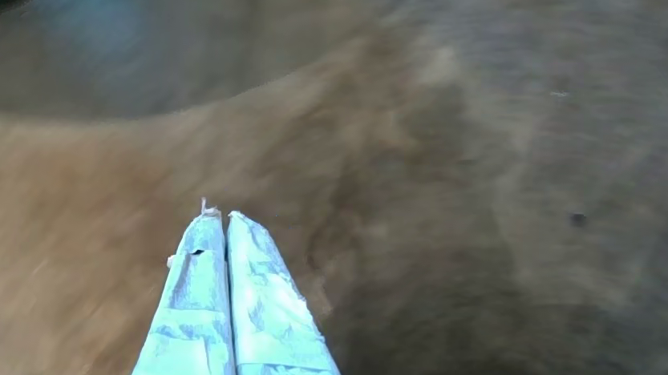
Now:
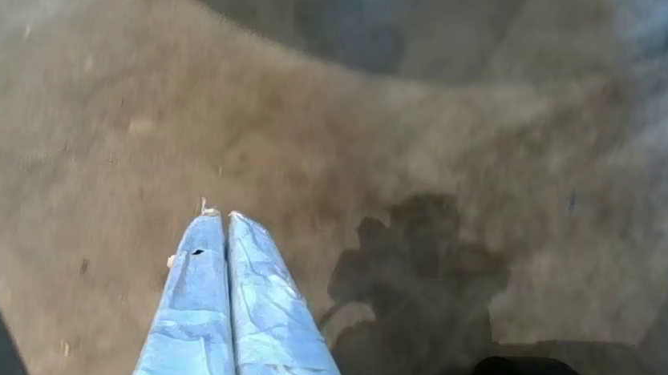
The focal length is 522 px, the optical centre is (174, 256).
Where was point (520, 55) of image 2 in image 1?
[278, 45]
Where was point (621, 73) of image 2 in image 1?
[376, 27]
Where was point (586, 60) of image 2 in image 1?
[341, 27]
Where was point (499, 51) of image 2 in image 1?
[258, 49]
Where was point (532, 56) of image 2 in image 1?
[290, 42]
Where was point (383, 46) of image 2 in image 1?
[148, 87]
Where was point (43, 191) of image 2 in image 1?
out of view
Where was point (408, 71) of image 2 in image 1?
[180, 101]
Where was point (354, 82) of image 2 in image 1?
[134, 132]
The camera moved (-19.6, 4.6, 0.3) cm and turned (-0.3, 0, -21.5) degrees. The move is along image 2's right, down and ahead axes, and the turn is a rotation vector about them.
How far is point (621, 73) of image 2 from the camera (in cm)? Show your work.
Match in image 1: (376, 27)
Lens distortion: small
Without the rotation = (376, 27) rotated by (0.3, 0, 21.5) degrees = (447, 114)
Disparity in x = 447 − 621 = -174 px
Pixels from centre = 447 − 174 = 273 px
Depth = (focal length × move right − pixels from centre × move ahead) ÷ disparity = (522 × (-19.6) − 273 × 0.3) ÷ (-174) = (-10231.2 − 81.9) ÷ (-174) = -10313.1 ÷ (-174) = 59.3 cm
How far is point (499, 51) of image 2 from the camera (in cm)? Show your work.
Match in image 1: (258, 49)
Lens distortion: small
Without the rotation = (258, 49) rotated by (0.3, 0, 21.5) degrees = (329, 91)
Disparity in x = 329 − 499 = -170 px
Pixels from centre = 329 − 174 = 155 px
Depth = (focal length × move right − pixels from centre × move ahead) ÷ disparity = (522 × (-19.6) − 155 × 0.3) ÷ (-170) = (-10231.2 − 46.5) ÷ (-170) = -10277.7 ÷ (-170) = 60.5 cm
